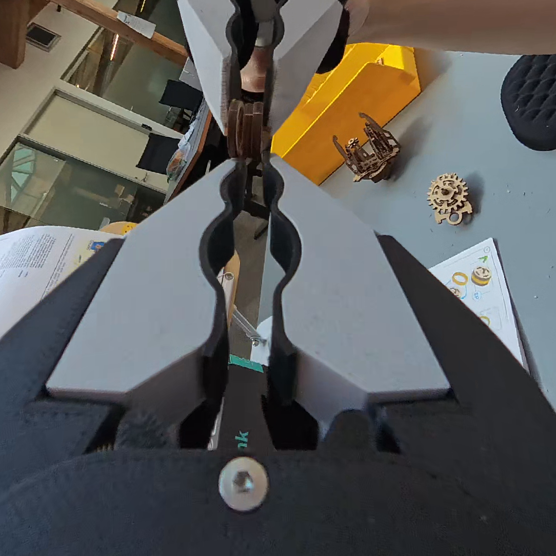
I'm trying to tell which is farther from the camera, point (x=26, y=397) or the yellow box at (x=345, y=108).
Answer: the yellow box at (x=345, y=108)
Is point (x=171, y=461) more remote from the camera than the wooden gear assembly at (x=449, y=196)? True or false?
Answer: false
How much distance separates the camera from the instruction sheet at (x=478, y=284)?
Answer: 40.6 centimetres
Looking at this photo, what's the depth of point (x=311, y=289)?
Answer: 8.4 centimetres
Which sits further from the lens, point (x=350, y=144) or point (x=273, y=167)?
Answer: point (x=350, y=144)
